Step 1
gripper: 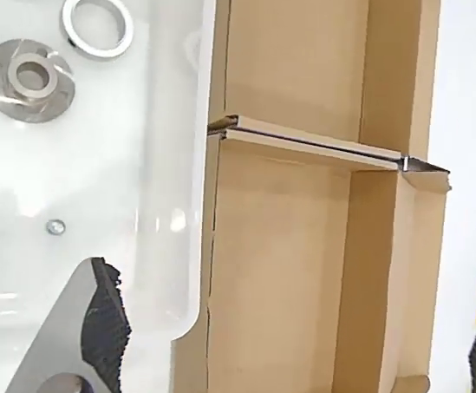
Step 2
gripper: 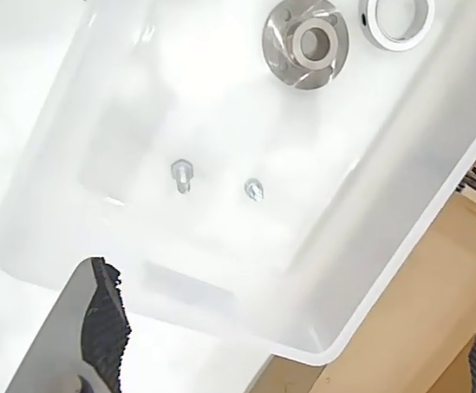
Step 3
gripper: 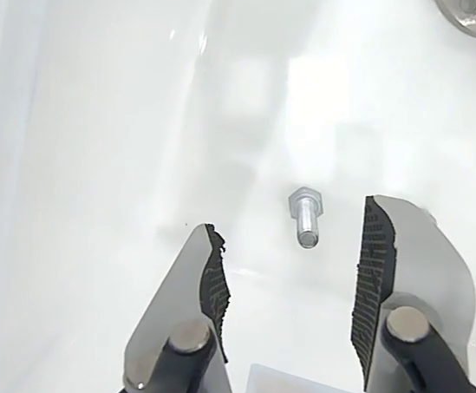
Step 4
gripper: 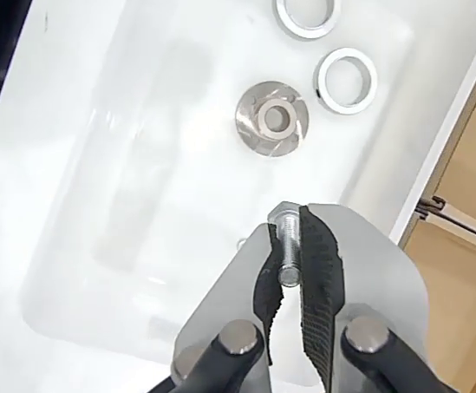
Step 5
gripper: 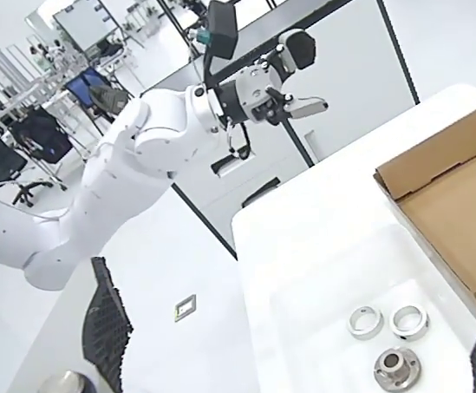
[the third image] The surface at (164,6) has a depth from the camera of 0.160 meters.
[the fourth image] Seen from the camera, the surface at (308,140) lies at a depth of 0.339 meters.
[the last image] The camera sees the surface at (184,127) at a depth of 0.601 meters.
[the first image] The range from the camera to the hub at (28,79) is 0.325 meters.
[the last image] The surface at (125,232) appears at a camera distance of 2.923 meters.
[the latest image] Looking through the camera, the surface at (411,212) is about 0.629 meters away.
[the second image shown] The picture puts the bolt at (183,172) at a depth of 0.298 meters.
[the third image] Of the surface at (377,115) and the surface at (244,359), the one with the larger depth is the surface at (244,359).
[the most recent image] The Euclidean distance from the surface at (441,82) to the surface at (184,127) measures 2.068 meters.
